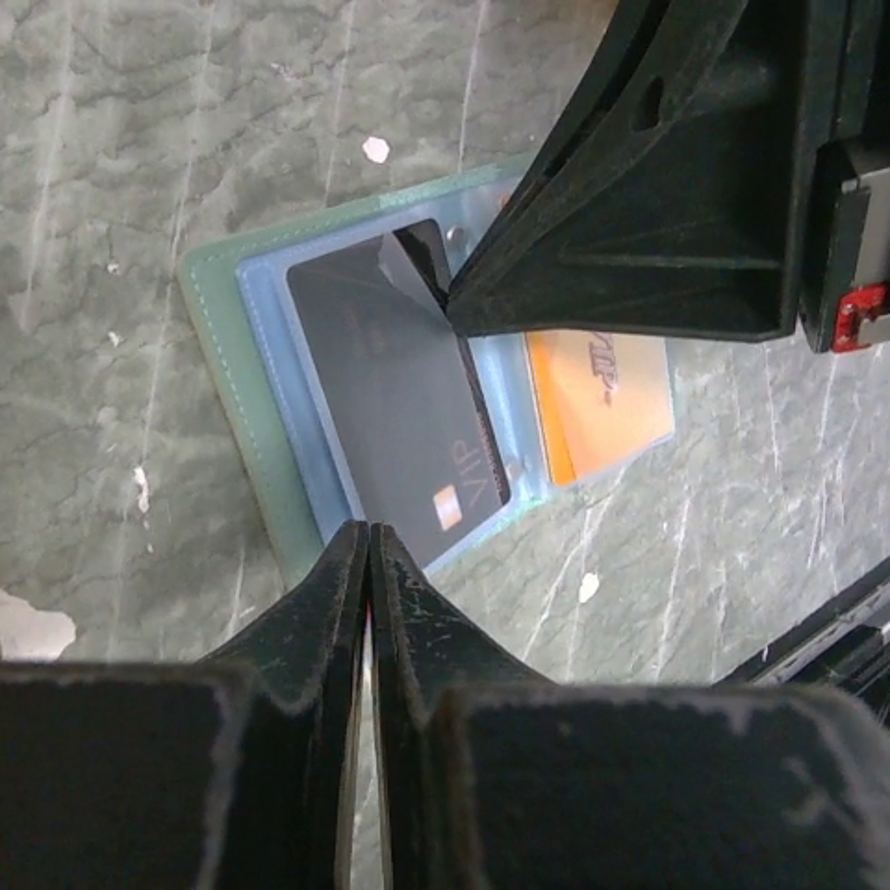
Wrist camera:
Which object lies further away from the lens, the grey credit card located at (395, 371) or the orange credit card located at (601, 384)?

The orange credit card.

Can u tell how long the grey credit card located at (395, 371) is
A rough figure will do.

Roughly 9 centimetres.

